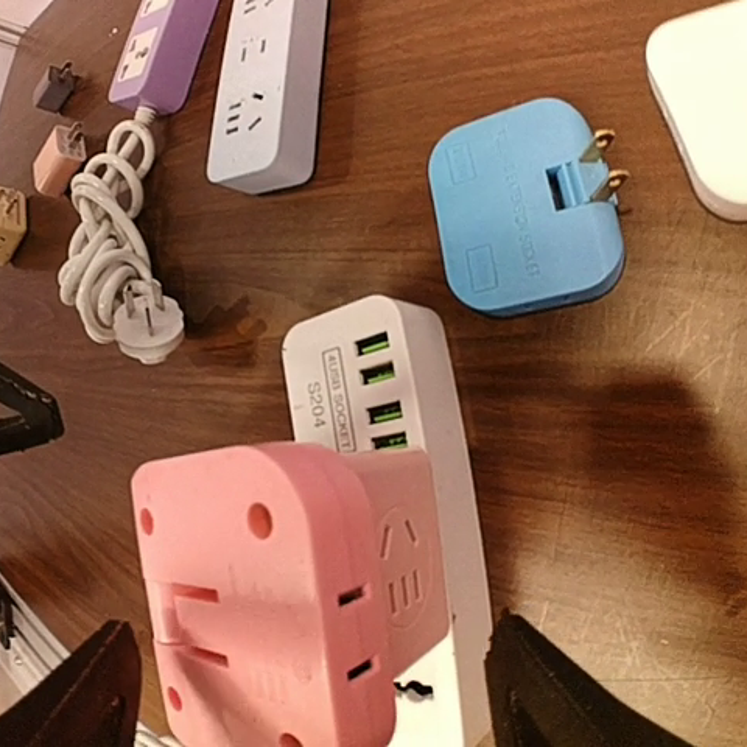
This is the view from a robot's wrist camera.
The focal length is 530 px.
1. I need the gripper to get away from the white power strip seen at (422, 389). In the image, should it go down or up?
Down
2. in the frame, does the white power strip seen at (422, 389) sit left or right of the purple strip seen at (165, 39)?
Right
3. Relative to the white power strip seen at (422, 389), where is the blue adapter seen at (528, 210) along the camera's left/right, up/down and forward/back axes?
3.2cm right / 5.4cm up / 1.1cm back
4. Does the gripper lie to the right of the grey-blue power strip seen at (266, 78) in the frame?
Yes
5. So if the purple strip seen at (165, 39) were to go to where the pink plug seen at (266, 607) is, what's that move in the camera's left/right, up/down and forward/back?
7.6cm right / 23.5cm down / 18.4cm back
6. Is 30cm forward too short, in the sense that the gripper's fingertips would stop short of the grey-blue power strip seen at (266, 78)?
No
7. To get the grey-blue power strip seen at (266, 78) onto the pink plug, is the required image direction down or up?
Down
